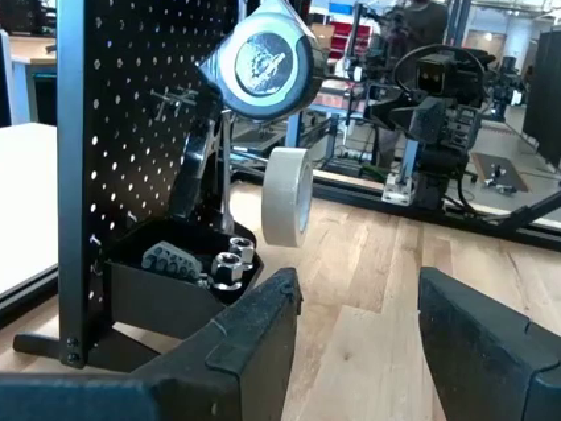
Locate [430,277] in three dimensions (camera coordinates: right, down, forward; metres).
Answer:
(0.034, 0.015, 0.094)

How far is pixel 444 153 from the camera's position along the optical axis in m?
0.699

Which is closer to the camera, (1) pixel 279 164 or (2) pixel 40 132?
(1) pixel 279 164

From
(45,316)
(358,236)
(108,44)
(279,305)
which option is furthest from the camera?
(358,236)

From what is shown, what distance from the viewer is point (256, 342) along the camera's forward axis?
0.067 metres

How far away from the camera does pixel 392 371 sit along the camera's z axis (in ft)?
1.268

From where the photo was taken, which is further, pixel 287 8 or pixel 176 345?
pixel 176 345

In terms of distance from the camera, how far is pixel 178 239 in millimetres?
385

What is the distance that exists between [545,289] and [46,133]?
0.981m

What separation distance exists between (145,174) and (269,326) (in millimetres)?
307

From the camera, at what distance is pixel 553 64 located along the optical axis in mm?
3644

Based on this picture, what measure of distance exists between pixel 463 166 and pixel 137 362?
59.7 cm

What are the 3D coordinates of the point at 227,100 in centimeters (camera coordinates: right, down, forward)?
(-3.1, -6.5, 26.0)

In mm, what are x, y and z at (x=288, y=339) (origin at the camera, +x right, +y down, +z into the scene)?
(2, 27, 89)

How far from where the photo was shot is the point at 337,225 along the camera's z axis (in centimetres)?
68.7

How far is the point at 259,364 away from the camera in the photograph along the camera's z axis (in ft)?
0.216

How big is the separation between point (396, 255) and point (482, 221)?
226 millimetres

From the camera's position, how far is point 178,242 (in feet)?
1.257

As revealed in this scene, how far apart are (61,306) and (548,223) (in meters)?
0.797

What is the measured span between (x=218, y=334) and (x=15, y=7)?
3.065 metres

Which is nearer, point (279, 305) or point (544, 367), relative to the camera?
point (544, 367)

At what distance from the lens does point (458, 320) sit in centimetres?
7.7

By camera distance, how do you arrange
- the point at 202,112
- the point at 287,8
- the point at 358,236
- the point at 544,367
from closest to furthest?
the point at 544,367
the point at 287,8
the point at 202,112
the point at 358,236
